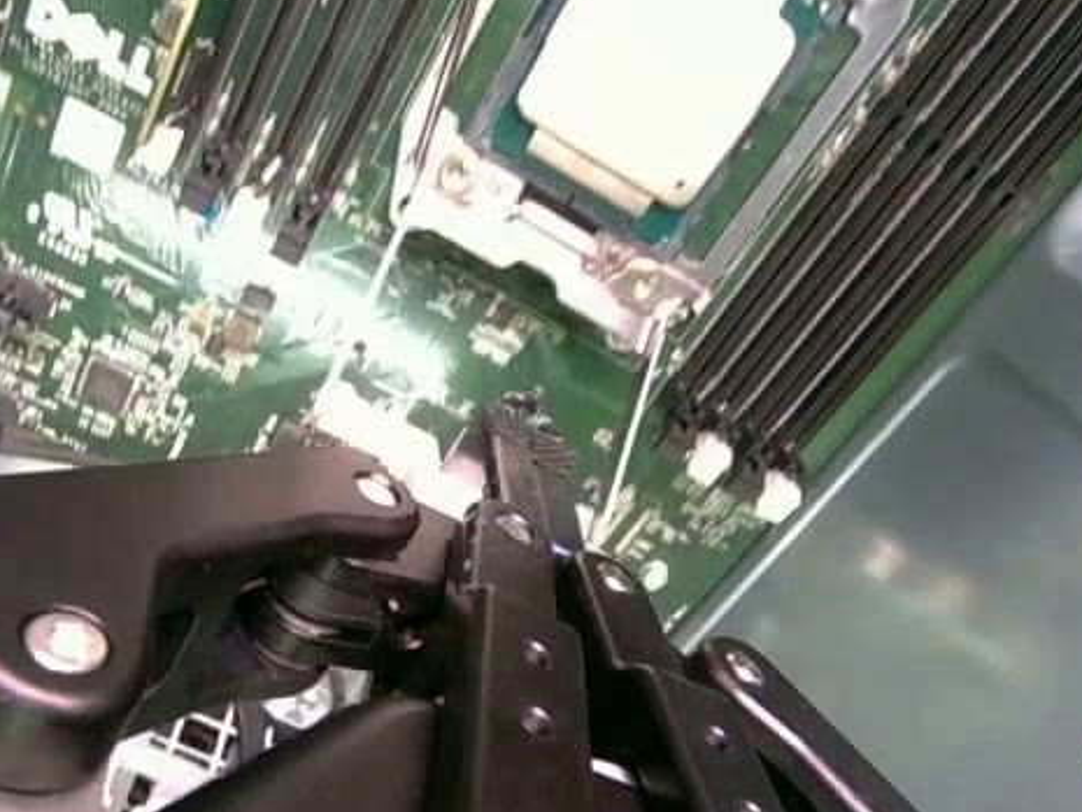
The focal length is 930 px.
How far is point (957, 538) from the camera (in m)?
0.183
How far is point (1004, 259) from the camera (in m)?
0.199
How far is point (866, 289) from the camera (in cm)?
20.3
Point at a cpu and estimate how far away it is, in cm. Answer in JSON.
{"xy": [652, 68], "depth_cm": 17.5}
